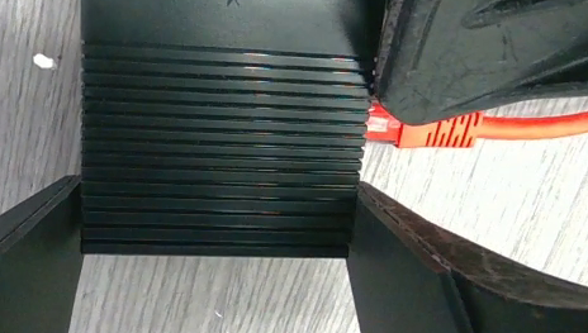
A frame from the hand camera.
point <451, 257> depth from viewpoint: 9.4 cm
sensor-to-point <578, 189> distance: 18.2 cm
depth of point <489, 177>: 17.4 cm
point <536, 186> depth value: 17.9 cm
larger camera distance point <268, 165> or point <550, 175>: point <550, 175>
